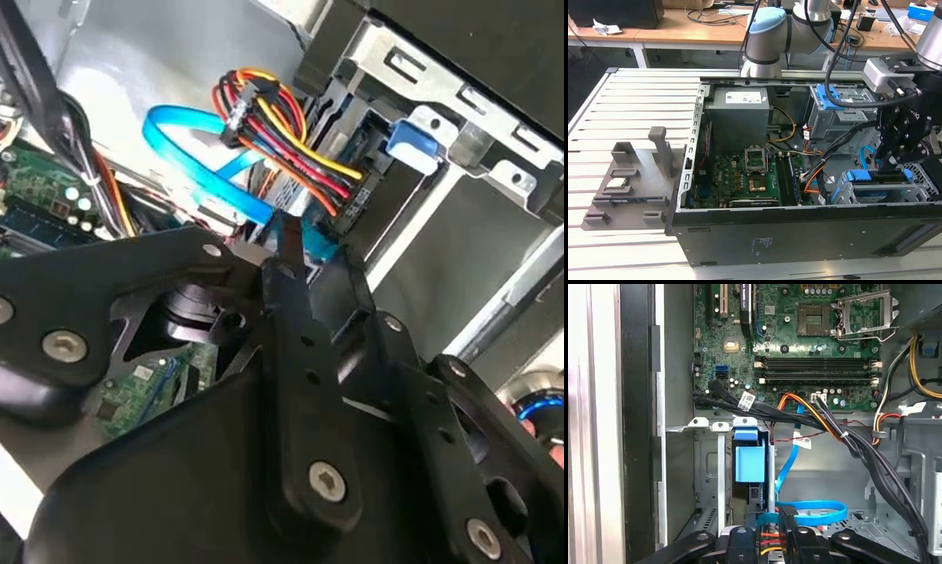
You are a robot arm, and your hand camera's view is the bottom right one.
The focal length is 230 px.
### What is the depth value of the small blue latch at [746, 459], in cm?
About 17 centimeters

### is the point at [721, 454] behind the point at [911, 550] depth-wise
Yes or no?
No

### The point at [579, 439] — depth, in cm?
About 34 centimeters

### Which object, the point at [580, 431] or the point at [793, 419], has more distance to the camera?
The point at [580, 431]

